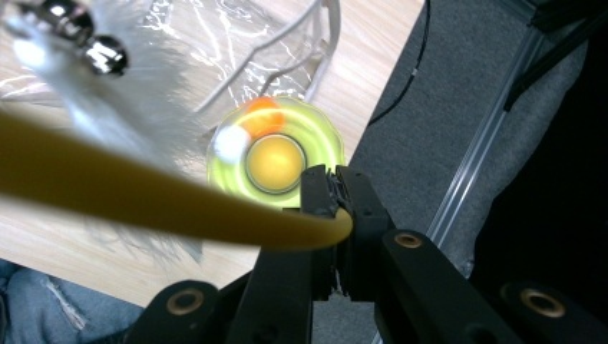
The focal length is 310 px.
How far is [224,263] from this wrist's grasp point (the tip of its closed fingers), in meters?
0.379

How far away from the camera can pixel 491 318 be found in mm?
49

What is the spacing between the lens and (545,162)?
1.094 m

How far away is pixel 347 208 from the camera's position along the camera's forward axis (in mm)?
88

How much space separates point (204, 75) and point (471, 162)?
1147 mm

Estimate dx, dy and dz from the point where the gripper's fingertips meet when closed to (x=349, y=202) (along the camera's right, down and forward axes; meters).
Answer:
(0.004, 0.002, -0.023)

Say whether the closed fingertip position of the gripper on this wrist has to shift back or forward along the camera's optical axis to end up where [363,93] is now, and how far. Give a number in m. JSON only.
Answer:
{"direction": "forward", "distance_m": 0.355}

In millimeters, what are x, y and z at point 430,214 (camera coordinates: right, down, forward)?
(503, 169, 1227)

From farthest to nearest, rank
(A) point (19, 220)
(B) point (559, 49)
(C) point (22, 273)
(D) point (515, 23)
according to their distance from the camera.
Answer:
(D) point (515, 23)
(B) point (559, 49)
(C) point (22, 273)
(A) point (19, 220)

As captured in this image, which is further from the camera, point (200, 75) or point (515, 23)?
point (515, 23)

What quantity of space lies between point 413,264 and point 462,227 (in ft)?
4.444

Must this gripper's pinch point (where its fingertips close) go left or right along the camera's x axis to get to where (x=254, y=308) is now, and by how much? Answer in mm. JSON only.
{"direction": "left", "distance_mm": 17}

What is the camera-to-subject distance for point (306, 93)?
44.7cm

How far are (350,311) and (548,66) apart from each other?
3.904 ft

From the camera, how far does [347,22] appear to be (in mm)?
454

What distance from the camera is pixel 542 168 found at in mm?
1086

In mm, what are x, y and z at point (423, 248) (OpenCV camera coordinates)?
(27, 17, 70)

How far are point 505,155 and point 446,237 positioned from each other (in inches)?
16.19

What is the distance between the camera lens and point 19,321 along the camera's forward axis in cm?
42.9

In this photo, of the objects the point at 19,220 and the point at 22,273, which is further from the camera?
the point at 22,273

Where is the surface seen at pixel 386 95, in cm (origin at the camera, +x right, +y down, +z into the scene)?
(30.9, -28.5, 116.2)

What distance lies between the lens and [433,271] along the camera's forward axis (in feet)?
0.201

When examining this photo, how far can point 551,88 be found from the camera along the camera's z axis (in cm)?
126.2

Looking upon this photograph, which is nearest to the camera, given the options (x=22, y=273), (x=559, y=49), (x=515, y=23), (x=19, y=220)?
(x=19, y=220)

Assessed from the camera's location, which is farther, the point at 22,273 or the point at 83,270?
the point at 22,273

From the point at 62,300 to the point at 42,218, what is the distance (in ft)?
0.407

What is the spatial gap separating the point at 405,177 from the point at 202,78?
0.948 metres
